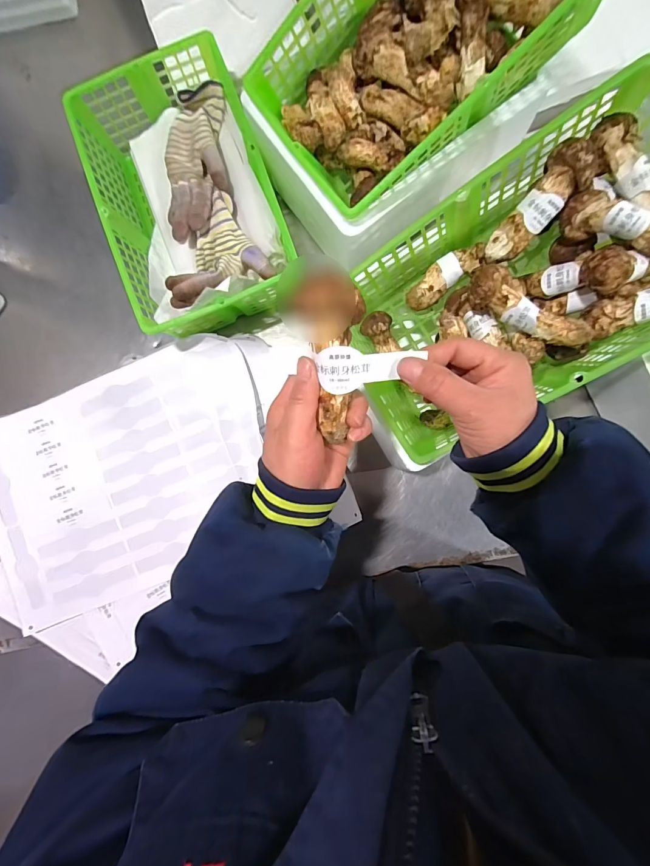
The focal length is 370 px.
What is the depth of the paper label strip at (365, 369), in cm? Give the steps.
Edge pixels: (314, 359), (426, 359)
Real span: about 7.8 cm
Span in the image = 426 - 314 = 112 px
Distance from the camera = focal length * real span / span in the image = 370 * 7.8 / 112 = 25.8 cm
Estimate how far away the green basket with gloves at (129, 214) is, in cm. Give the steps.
Edge pixels: (132, 60), (230, 325)
Real span: about 40.3 cm
Span in the image = sqrt((230 - 132)^2 + (325 - 60)^2) = 283 px
Distance from the camera = focal length * real span / span in the image = 370 * 40.3 / 283 = 52.7 cm
